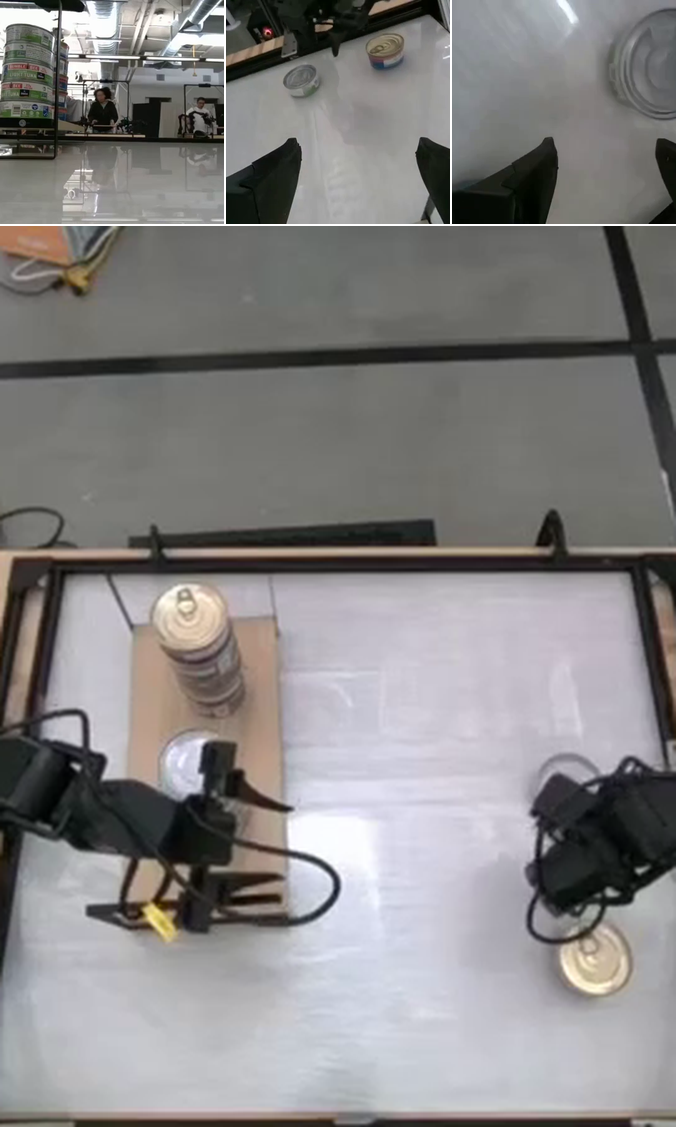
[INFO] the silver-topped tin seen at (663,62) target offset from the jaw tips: 5 cm right, 4 cm up, 7 cm forward.
